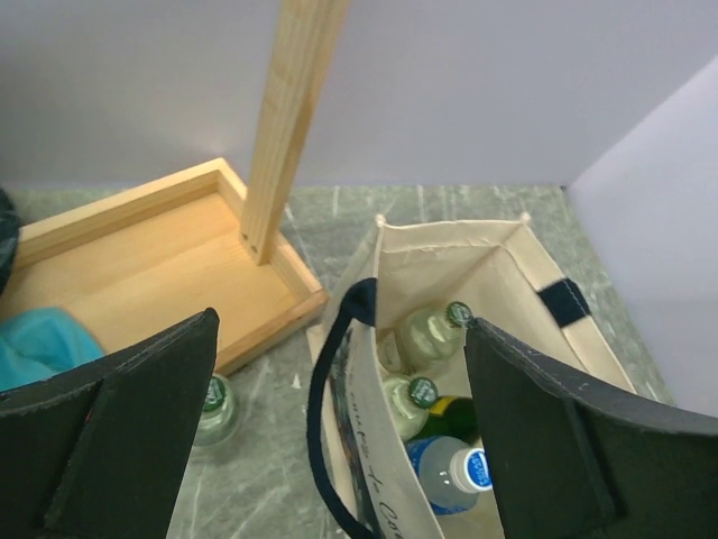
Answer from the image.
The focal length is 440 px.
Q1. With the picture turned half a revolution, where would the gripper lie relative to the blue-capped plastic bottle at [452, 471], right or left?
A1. right

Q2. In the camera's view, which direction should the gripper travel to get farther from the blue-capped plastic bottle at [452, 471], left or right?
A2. left

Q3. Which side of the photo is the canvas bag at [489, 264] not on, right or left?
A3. left

